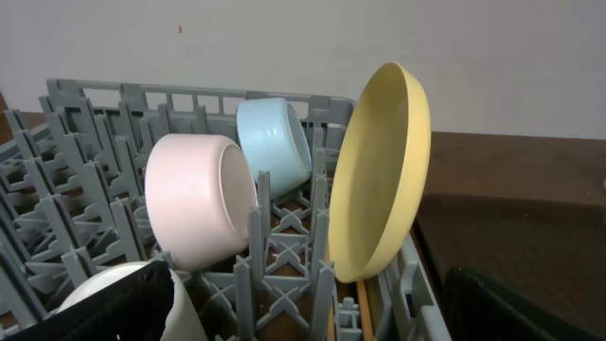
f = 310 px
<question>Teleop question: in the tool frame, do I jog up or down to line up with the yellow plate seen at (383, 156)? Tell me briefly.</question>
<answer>It's down.</answer>
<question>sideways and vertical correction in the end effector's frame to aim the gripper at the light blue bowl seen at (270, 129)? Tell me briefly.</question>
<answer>Shift 3.6 centimetres left and 2.7 centimetres down.</answer>
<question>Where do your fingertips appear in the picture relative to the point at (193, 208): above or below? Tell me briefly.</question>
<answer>The fingertips appear below the point at (193, 208) in the picture.</answer>
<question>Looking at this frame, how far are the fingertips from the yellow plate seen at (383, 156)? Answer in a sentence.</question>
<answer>From the end effector fingertips to the yellow plate it is 20.5 centimetres.</answer>
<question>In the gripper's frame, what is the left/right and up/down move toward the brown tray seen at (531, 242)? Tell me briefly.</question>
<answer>Move the gripper 26.7 centimetres right and 16.3 centimetres down.</answer>
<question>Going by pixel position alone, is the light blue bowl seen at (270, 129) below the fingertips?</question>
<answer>No.</answer>
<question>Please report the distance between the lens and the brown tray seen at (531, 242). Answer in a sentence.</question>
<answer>The brown tray seen at (531, 242) appears at a camera distance of 36.0 centimetres.</answer>
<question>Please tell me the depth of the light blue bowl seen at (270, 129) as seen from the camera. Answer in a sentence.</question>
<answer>The light blue bowl appears at a camera distance of 31.2 centimetres.</answer>
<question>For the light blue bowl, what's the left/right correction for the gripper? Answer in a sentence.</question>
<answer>To be in line with the light blue bowl, the fingertips should slide 3.6 centimetres left.</answer>
